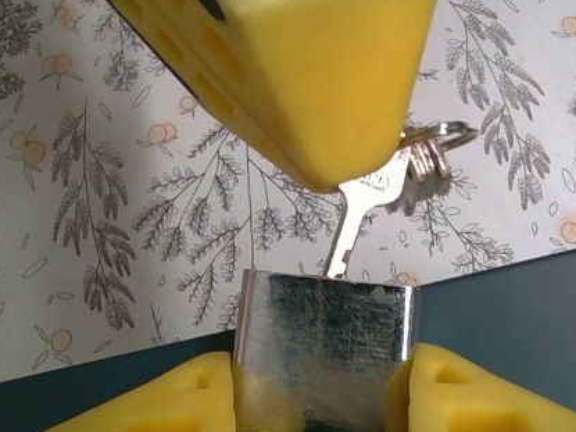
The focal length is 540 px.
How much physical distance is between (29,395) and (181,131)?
168mm

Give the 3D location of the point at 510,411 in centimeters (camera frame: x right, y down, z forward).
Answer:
(2.9, 2.6, 7.1)

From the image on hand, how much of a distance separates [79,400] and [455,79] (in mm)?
208

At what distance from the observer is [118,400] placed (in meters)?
0.08

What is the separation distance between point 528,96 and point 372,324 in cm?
19.3

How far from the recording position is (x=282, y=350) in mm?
87

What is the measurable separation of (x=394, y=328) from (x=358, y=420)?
0.01 m

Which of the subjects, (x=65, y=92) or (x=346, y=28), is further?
(x=65, y=92)

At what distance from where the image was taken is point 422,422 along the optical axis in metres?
0.07

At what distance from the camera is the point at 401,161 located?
3.71 inches

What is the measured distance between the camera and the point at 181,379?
0.08 meters

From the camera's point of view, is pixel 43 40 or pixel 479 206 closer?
pixel 479 206

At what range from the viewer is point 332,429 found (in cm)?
8.4

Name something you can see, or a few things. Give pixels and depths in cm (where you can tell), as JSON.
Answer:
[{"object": "key ring", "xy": [433, 149]}, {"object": "padlock", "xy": [326, 343], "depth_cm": 8.6}]

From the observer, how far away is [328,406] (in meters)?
0.09

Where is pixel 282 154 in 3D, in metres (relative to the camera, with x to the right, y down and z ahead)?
(-0.001, -0.010, 0.092)

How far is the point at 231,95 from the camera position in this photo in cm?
9.1

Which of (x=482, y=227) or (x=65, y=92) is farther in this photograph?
(x=65, y=92)
